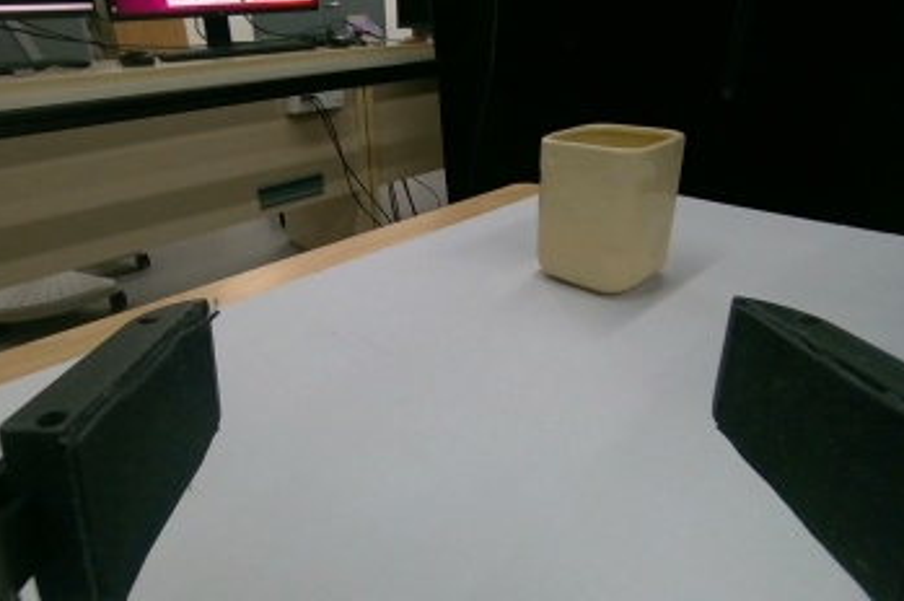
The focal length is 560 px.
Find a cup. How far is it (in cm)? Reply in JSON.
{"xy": [612, 164], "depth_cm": 37.3}
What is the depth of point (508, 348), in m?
0.362
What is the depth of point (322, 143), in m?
1.616
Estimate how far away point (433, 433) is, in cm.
29.2
